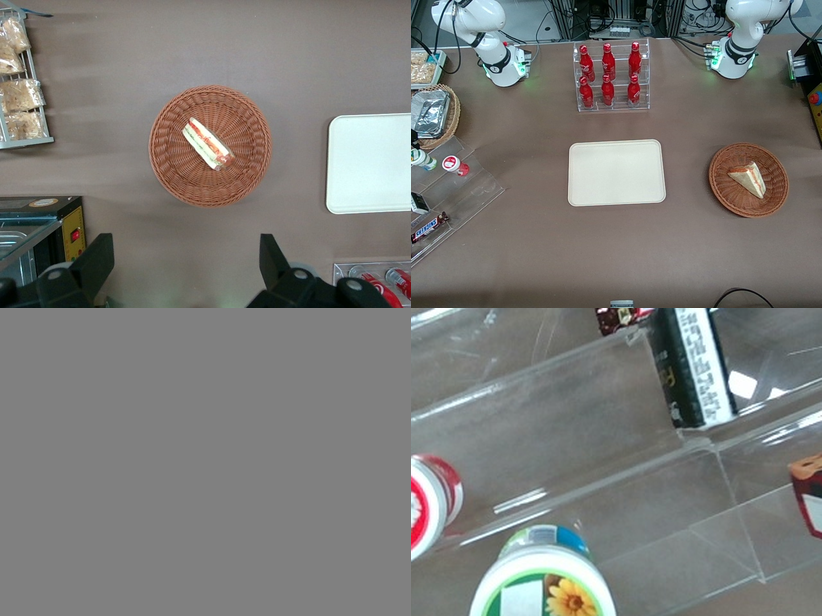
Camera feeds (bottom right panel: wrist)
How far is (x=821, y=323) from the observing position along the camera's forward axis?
1.360 ft

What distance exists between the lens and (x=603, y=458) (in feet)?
1.156

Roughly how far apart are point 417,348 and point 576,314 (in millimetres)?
132

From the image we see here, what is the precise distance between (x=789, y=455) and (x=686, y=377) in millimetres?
69

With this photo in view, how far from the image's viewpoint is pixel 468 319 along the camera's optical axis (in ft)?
1.313

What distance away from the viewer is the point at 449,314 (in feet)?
1.307

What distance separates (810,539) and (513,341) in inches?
10.35

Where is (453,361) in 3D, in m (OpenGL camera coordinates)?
(-0.131, 0.081, -0.400)

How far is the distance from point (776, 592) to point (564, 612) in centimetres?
30.2

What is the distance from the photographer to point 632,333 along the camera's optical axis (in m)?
0.338

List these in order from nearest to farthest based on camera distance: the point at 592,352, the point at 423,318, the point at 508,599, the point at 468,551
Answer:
the point at 508,599 < the point at 468,551 < the point at 592,352 < the point at 423,318

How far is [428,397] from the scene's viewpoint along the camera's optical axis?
0.398 metres

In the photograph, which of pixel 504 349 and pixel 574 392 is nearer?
pixel 574 392

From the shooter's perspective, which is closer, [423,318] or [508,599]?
[508,599]

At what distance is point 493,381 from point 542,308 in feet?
0.233

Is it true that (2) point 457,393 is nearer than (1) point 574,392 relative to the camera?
No

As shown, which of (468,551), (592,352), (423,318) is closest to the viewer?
(468,551)

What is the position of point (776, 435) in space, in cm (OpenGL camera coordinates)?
(8.4, 1.4, -28.0)

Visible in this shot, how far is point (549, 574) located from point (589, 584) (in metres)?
0.015

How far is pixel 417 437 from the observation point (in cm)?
32.4

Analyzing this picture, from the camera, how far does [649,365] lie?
1.125ft

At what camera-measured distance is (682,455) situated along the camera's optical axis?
0.900 feet

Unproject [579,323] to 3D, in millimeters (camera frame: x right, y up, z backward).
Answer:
(-31, 113, -412)
